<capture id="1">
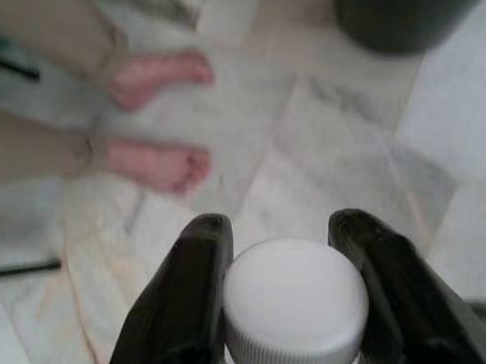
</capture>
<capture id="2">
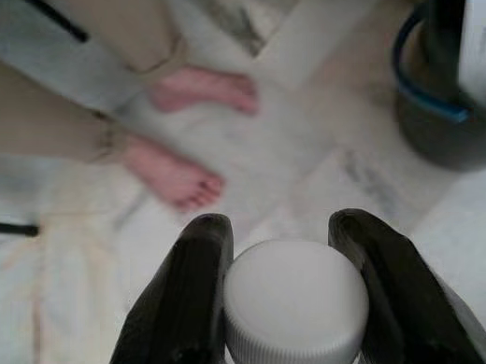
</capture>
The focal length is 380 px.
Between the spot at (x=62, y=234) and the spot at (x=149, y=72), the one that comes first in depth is the spot at (x=149, y=72).
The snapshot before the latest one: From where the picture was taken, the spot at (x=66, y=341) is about 78.0 cm away.
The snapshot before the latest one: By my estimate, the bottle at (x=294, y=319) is 6.6 cm from the camera.
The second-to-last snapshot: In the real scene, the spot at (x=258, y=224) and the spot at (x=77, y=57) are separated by 40.1 cm, point to point.
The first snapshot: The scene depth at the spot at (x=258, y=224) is 69.2 cm.
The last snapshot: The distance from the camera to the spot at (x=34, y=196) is 81.3 cm.
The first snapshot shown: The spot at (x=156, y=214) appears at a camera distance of 74.6 cm.
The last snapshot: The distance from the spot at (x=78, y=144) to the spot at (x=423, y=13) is 49.6 cm.
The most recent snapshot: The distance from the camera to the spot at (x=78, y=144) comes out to 57.1 cm.
